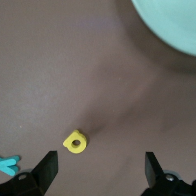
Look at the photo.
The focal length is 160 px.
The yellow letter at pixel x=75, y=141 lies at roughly 20.2 cm from the camera.
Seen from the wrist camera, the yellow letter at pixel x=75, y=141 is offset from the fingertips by 3.7 cm to the left.
